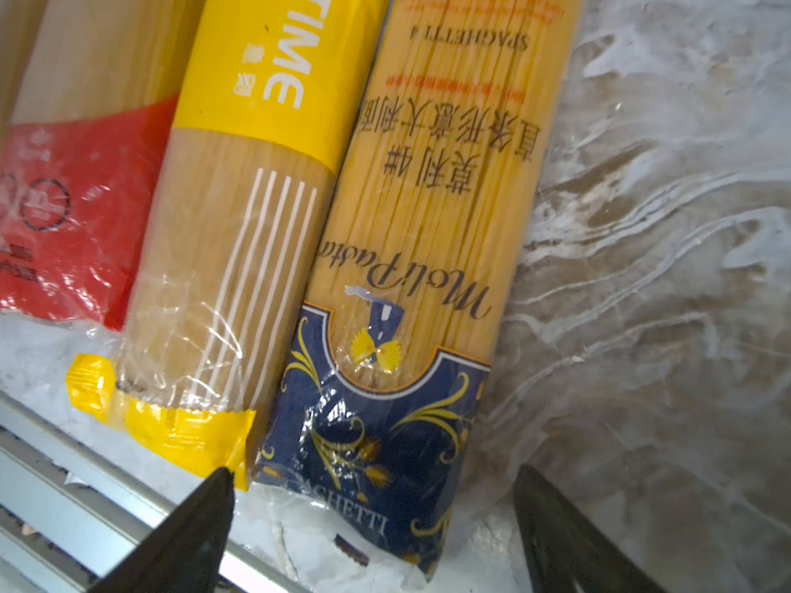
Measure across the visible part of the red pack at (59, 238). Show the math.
Physical size ≈ 8.2 cm
Opposite edges: (40, 317), (88, 120)
Size in pixels = √((88 - 40)² + (317 - 120)²) = 203 px
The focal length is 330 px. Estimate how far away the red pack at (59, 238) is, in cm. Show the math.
Depth = focal length · physical size / size in pixels = 330 · 8.2 / 203 = 13.3 cm
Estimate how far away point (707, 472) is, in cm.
12.4
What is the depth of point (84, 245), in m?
0.139
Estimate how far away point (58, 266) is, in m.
0.138
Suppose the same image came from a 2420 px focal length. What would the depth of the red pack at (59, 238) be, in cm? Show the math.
Depth = focal length · physical size / size in pixels = 2420 · 8.2 / 203 = 97.8 cm
